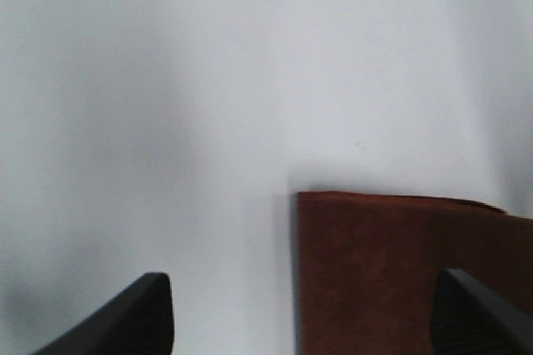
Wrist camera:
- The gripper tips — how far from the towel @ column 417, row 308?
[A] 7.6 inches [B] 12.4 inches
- A
